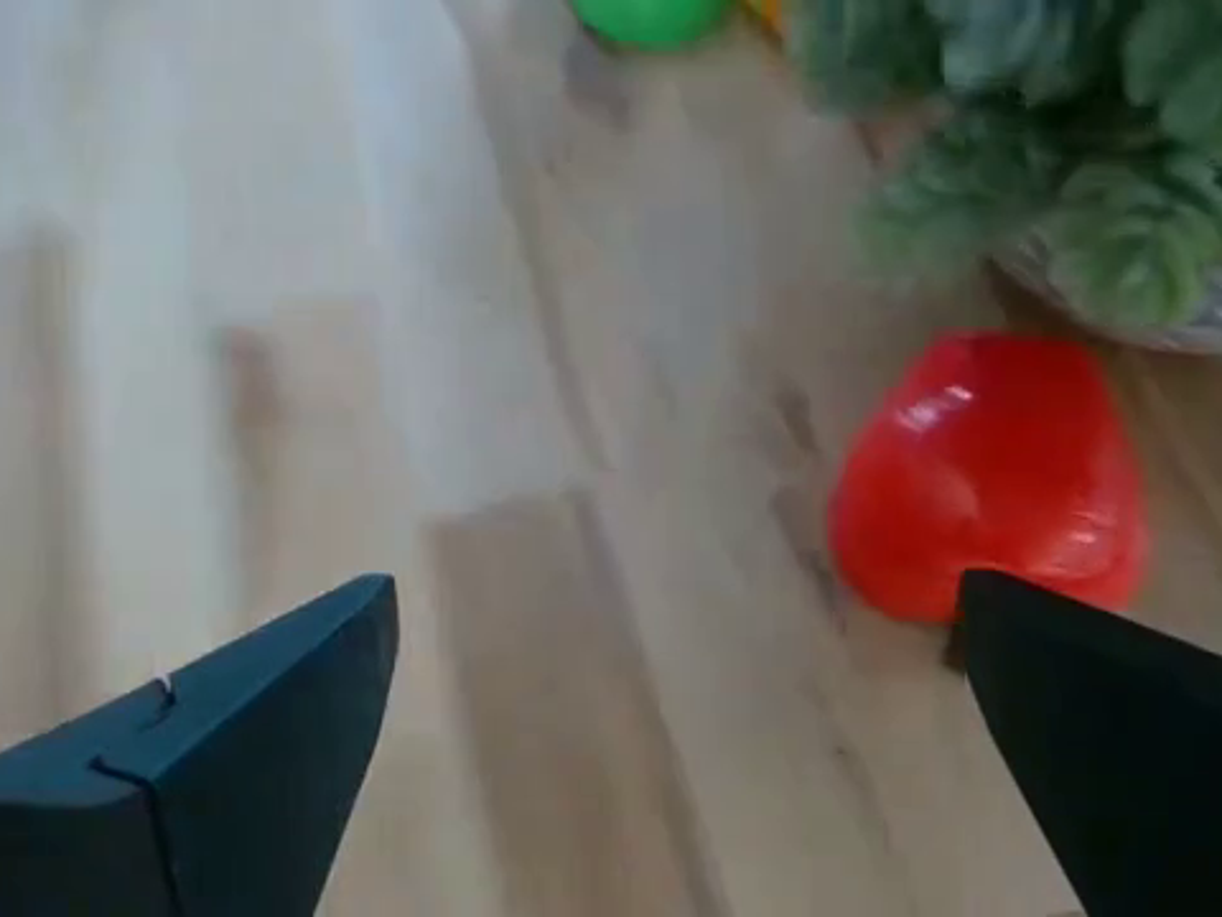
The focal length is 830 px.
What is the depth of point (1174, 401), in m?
0.156
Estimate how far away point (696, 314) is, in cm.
18.1
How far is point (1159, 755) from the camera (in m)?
0.073
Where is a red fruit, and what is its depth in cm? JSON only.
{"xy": [986, 472], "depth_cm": 14.2}
